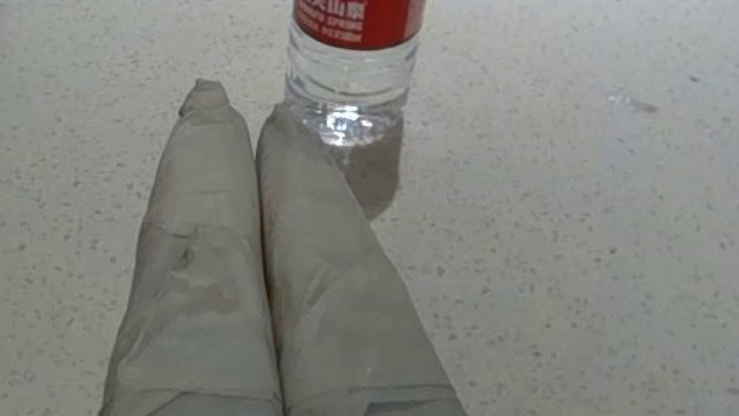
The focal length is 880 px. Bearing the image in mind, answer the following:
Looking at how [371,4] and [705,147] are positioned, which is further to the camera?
[705,147]

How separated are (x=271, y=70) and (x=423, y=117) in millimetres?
88

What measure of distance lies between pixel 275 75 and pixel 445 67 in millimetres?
97

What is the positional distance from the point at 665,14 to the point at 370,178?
0.812 ft

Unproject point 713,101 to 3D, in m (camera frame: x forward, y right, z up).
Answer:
(0.524, 0.181, 0.057)

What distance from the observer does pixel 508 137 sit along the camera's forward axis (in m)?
0.481

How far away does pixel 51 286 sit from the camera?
36.6 centimetres

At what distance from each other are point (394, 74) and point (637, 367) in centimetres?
16.8

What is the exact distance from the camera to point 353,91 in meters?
0.436

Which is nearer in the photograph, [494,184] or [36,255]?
[36,255]

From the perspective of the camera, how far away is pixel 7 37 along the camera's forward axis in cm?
48.6

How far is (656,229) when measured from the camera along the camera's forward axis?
44.8 centimetres

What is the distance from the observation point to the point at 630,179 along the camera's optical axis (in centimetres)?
46.9

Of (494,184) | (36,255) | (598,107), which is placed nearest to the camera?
(36,255)

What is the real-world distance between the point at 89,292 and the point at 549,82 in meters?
0.285

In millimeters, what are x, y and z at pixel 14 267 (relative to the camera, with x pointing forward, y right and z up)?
(370, -157, -27)

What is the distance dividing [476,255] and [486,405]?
0.261 ft

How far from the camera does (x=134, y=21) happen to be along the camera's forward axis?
1.682ft

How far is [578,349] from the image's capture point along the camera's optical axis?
39.1 cm

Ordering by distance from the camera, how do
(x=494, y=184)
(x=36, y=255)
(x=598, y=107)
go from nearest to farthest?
1. (x=36, y=255)
2. (x=494, y=184)
3. (x=598, y=107)

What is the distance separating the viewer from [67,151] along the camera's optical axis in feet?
1.397

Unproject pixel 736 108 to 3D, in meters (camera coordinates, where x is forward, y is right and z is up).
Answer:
(0.523, 0.192, 0.053)
